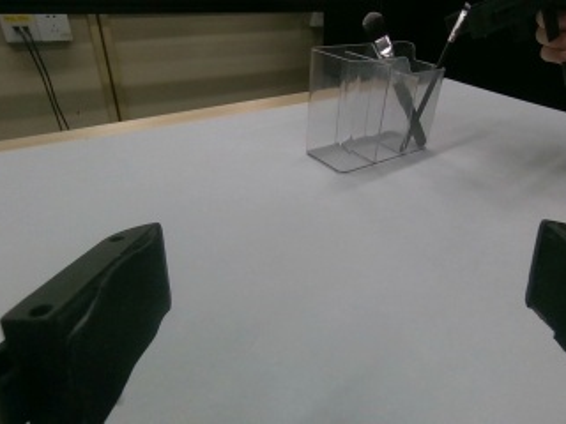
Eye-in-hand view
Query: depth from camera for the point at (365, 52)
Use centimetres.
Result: The distance between the lens and the point at (365, 52) is 37.3 cm.
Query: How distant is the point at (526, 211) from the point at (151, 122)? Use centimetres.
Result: As the crow flies, the point at (151, 122) to the point at (526, 211) is 43.4 cm.
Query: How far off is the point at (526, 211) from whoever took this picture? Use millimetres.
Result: The point at (526, 211) appears at a camera distance of 305 mm.
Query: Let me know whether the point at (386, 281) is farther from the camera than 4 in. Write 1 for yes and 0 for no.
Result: 1
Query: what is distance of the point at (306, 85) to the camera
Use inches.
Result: The point at (306, 85) has a depth from the camera of 72.1 in.
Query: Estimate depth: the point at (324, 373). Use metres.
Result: The range from the camera to the point at (324, 373) is 0.179 m.
